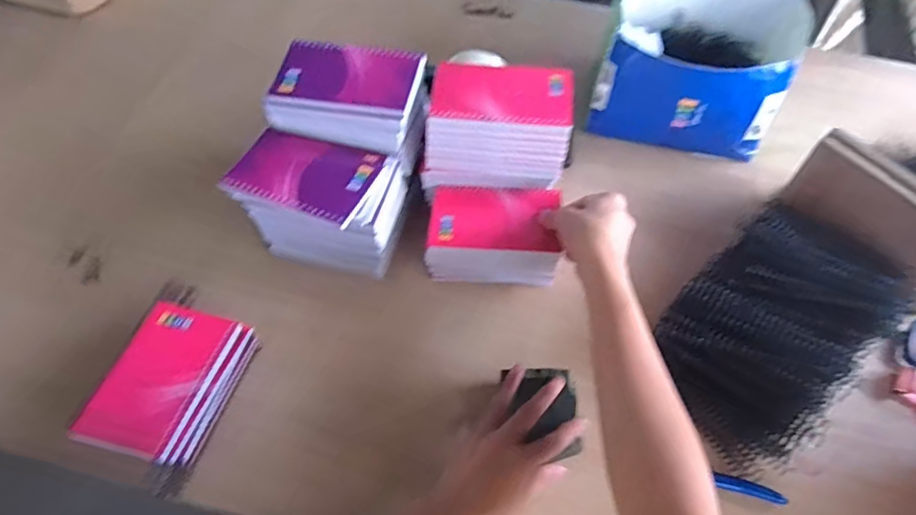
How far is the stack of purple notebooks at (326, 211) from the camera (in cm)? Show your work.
Edges: (218, 182), (402, 226)
Actual size ≈ 19.3 cm
Size in pixels = √((402 − 218)² + (226 − 182)²) = 189 px
Focal length ≈ 510 px
Distance from the camera = focal length × actual size / size in pixels = 510 × 19.3 / 189 = 52.1 cm
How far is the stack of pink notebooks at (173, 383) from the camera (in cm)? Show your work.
Edges: (208, 314), (126, 454)
Actual size ≈ 14.8 cm
Size in pixels = √((208 − 126)² + (454 − 314)²) = 162 px
Distance from the camera = focal length × actual size / size in pixels = 510 × 14.8 / 162 = 46.6 cm
